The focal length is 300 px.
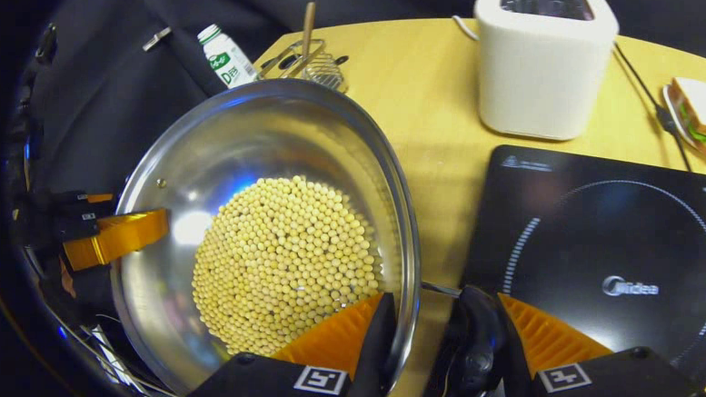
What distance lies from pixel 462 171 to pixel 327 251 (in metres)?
0.126

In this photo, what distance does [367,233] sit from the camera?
19.0cm

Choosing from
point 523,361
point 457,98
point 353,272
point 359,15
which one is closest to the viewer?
point 523,361

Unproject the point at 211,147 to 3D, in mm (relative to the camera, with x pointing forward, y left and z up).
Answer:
(231, 127, 45)

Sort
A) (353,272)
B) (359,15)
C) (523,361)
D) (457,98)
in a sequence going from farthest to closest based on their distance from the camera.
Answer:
(359,15)
(457,98)
(353,272)
(523,361)

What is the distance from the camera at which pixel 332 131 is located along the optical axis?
18.1 centimetres

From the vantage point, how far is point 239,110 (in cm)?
20.8

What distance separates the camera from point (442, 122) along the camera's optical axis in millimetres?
249

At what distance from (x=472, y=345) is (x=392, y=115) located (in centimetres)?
24.7

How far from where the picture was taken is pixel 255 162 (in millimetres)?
235

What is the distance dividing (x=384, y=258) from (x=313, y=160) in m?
0.093

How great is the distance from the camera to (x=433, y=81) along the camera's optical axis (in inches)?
11.09

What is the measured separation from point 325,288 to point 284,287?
3.2 cm

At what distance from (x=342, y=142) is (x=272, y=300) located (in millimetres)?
134

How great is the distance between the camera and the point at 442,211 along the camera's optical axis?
21.2 centimetres

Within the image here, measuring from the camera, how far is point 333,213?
0.675 feet

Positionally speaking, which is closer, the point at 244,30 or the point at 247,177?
the point at 247,177

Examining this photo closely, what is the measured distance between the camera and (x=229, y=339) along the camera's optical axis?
193mm

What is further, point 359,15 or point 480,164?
point 359,15

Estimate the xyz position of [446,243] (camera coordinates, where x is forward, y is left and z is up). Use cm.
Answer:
(20.1, -6.6, -3.8)

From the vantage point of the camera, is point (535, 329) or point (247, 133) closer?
point (535, 329)

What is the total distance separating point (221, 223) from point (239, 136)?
8.6 cm

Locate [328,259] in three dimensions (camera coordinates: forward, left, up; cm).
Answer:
(19.4, 1.8, -4.6)
